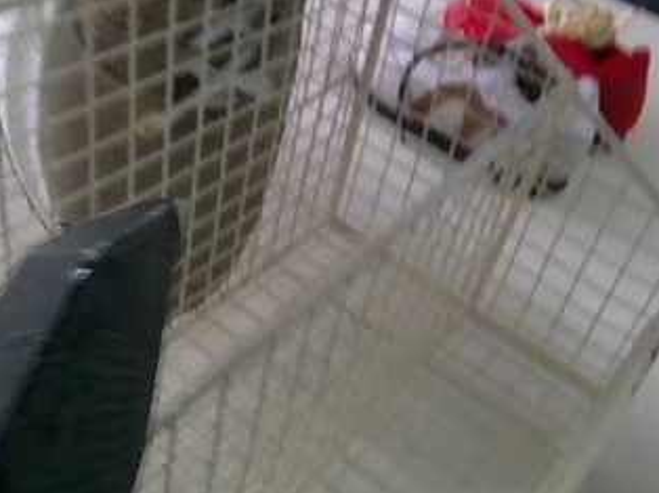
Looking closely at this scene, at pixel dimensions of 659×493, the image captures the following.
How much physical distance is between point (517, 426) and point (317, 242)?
12.8cm

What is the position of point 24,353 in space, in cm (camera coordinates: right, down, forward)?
(-2.3, 0.8, 6.5)

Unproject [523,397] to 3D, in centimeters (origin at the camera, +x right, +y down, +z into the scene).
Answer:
(8.4, 6.5, 36.3)

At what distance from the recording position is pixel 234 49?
0.799 feet

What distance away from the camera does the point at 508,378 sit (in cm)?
37.0

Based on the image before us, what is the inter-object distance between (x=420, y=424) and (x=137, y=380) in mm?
270

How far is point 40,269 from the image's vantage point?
76 mm

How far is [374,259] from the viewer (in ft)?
0.66

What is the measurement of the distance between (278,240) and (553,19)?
0.819ft

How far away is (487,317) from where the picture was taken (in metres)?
0.40

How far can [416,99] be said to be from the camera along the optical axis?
0.45 metres

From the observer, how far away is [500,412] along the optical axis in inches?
13.94

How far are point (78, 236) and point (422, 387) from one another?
29.0cm

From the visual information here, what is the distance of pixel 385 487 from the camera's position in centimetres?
31.6

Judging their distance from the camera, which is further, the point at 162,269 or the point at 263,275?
the point at 263,275

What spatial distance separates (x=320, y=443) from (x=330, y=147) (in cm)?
13.9

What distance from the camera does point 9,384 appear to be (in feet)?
0.21

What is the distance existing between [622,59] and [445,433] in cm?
27.9

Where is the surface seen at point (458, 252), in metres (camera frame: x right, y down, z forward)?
(0.053, 0.002, 0.343)
